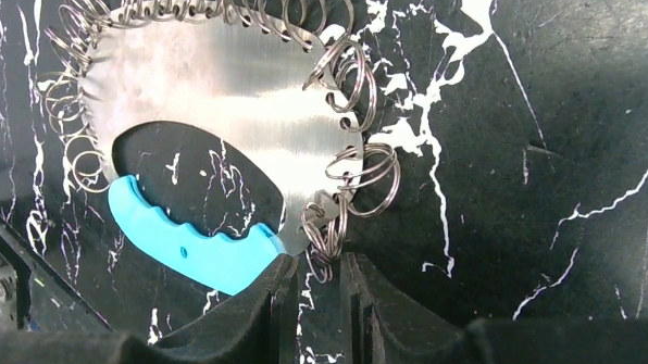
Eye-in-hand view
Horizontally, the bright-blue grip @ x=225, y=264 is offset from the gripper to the left.
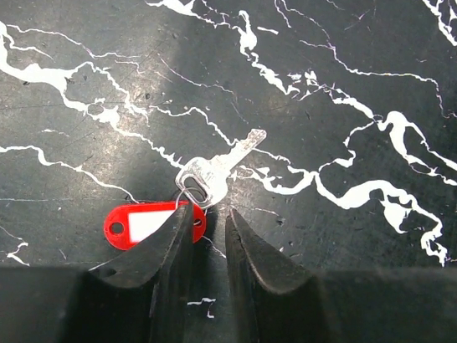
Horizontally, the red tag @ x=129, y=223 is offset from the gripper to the left.
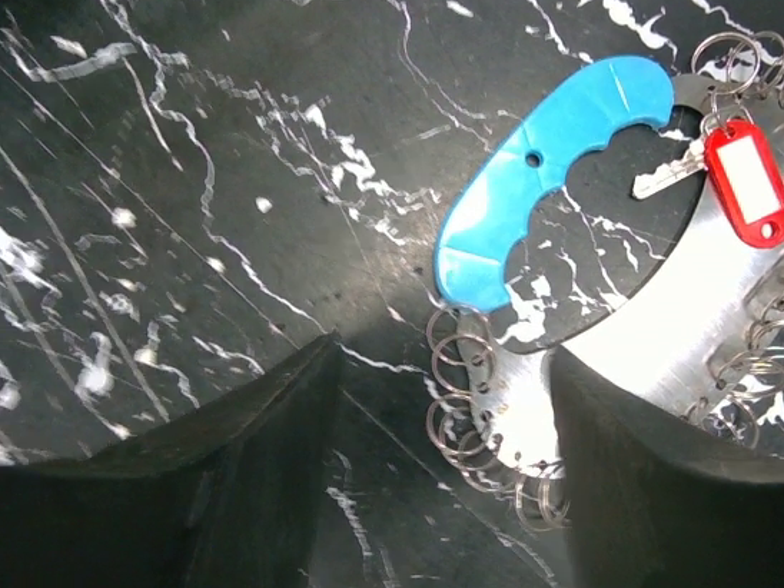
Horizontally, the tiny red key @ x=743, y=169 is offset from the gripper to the right.
